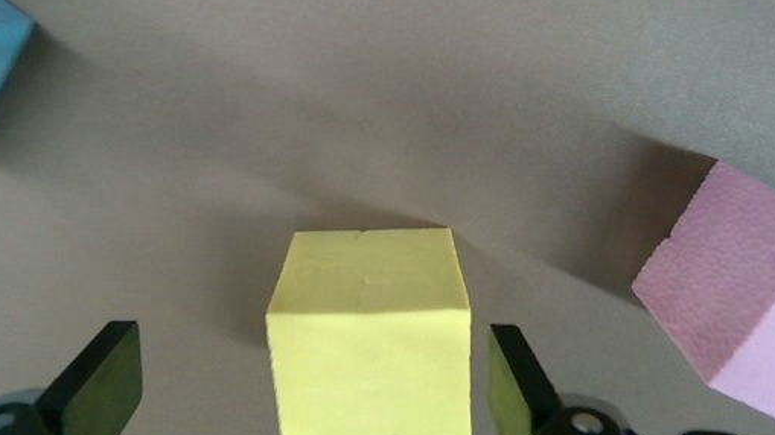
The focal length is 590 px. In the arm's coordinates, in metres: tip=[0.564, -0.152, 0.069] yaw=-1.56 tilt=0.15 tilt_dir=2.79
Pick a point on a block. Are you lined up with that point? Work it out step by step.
Block: at (367, 311)
Spot straight below the gripper: (318, 329)
Error right in the picture ≈ 0.015 m
Error up in the picture ≈ 0.006 m
Picture right, in the arm's axes = (cos(yaw), sin(yaw)) = (cos(-1.56), sin(-1.56)) = (0.011, -1.000)
Picture up, in the arm's axes = (-sin(yaw), cos(yaw)) = (1.000, 0.011)
Move = error right * picture right + error up * picture up = 0.015 * (0.011, -1.000) + 0.006 * (1.000, 0.011) = (0.006, -0.015) m
New position = tip + move = (0.564, -0.152) + (0.006, -0.015) = (0.570, -0.167) m
Length of the move = sqrt(0.006^2 + (-0.015)^2) = 0.016 m
Lined up (within 0.02 m)? 0.016 < 0.02, so yes
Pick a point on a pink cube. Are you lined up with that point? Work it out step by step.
Pink cube: at (736, 286)
Spot straight below the gripper: (318, 329)
Error right in the picture ≈ 0.132 m
Error up in the picture ≈ 0.006 m
Picture right, in the arm's axes = (cos(yaw), sin(yaw)) = (cos(-1.56), sin(-1.56)) = (0.011, -1.000)
Picture up, in the arm's axes = (-sin(yaw), cos(yaw)) = (1.000, 0.011)
Move = error right * picture right + error up * picture up = 0.132 * (0.011, -1.000) + 0.006 * (1.000, 0.011) = (0.007, -0.132) m
New position = tip + move = (0.564, -0.152) + (0.007, -0.132) = (0.571, -0.284) m
Length of the move = sqrt(0.007^2 + (-0.132)^2) = 0.132 m
Lined up (within 0.02 m)? 0.132 >= 0.02, so no
